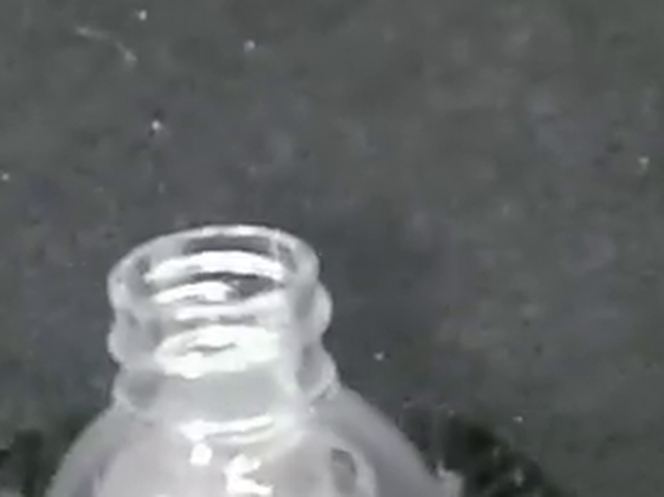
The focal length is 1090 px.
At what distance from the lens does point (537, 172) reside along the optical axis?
11.9 centimetres

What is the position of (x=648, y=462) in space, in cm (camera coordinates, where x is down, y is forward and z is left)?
(2.6, 13.6, -3.7)

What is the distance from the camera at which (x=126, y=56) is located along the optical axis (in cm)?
10.7

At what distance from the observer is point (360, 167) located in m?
0.116

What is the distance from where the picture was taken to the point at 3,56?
0.105 metres

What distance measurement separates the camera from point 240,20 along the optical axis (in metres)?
0.108

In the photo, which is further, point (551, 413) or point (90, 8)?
point (551, 413)

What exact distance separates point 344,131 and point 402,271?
0.017 meters

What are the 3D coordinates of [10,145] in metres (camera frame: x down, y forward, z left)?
(-0.011, 0.109, 0.032)

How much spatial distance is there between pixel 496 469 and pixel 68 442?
47 millimetres

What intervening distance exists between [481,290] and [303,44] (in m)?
0.034

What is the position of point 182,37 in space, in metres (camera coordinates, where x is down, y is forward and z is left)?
(-0.021, 0.108, 0.015)

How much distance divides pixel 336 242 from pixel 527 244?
0.021 m

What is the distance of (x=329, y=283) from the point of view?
0.121 m

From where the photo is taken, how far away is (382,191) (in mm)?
117

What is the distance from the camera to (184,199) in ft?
0.375

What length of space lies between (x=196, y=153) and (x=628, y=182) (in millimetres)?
45

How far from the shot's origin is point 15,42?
0.344 feet

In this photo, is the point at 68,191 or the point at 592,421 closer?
the point at 68,191

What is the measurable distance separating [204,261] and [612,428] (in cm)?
5.4
